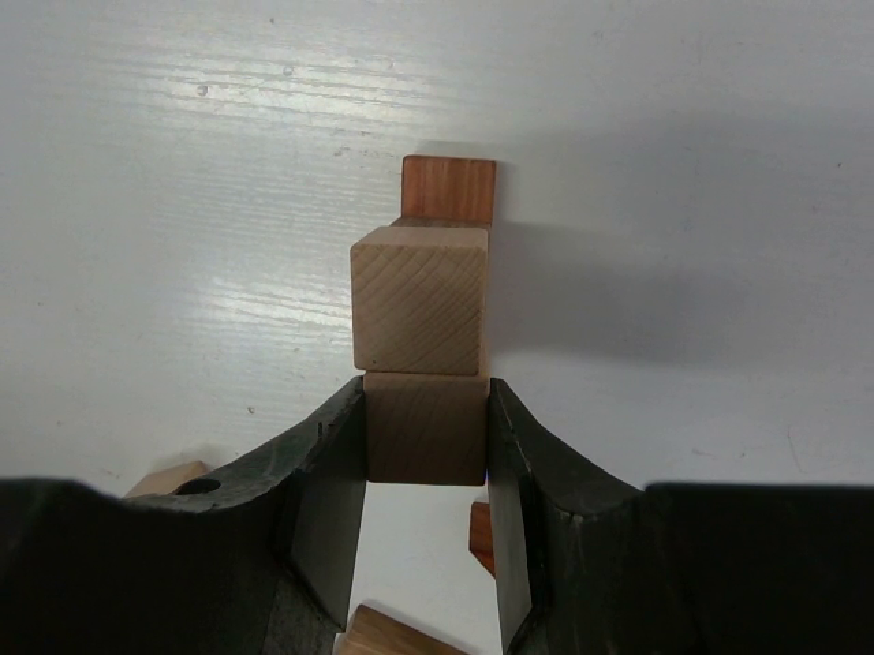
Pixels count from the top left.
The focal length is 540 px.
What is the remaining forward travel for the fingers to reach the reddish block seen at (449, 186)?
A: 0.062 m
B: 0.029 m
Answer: A
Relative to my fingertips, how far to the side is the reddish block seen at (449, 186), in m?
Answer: 0.005 m to the right
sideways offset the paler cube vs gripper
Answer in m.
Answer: 0.001 m to the left
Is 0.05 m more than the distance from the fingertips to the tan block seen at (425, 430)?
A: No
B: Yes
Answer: B
